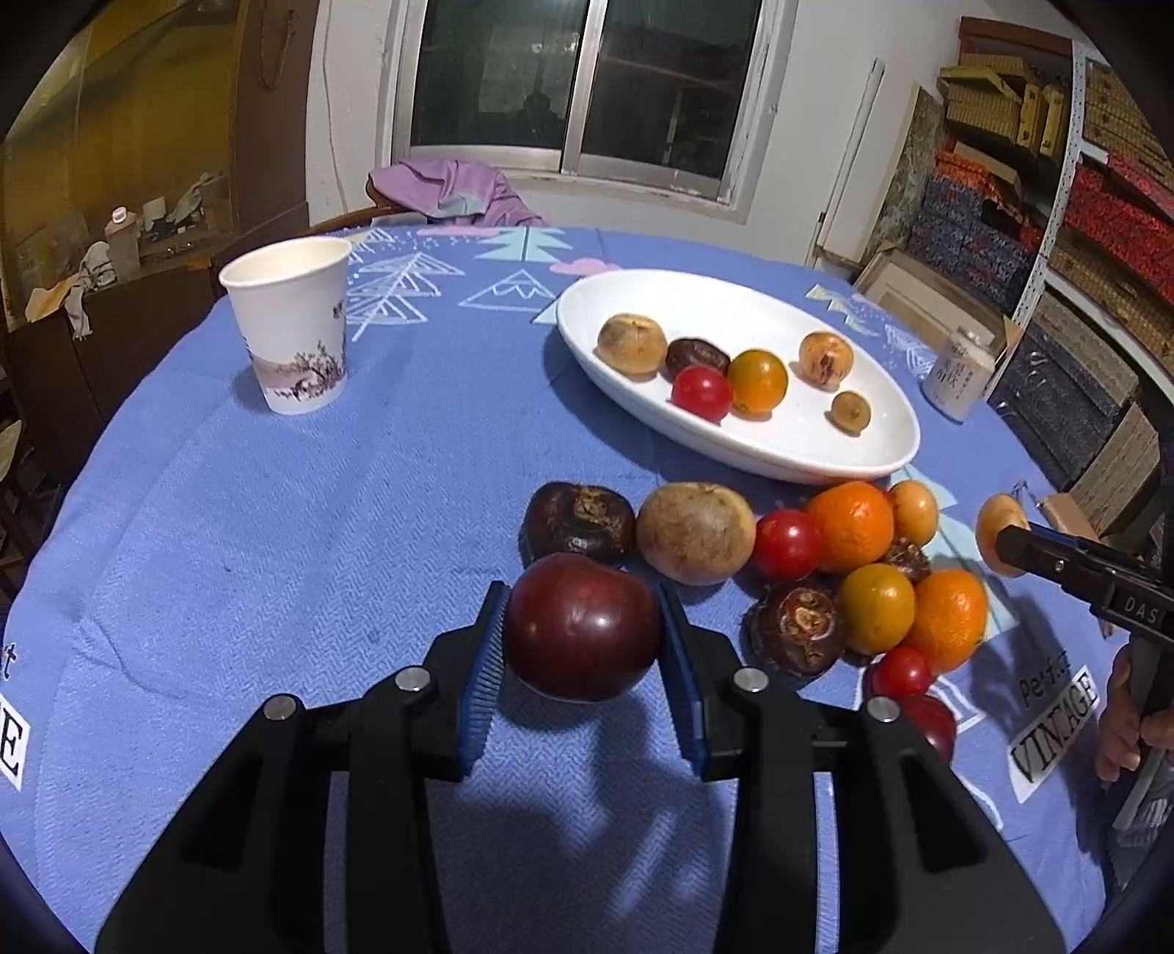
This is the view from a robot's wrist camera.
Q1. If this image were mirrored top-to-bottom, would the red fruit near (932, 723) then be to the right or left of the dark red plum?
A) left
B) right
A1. B) right

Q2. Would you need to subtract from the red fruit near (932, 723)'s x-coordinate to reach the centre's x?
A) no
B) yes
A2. B) yes

